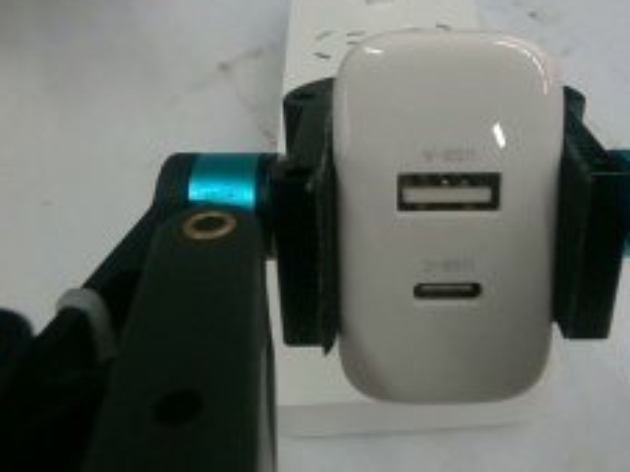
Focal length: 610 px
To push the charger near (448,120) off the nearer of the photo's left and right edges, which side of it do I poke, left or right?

Left.

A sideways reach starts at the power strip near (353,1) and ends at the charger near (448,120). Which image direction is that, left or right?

Right.

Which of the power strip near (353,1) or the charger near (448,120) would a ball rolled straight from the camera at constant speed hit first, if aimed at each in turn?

The charger.

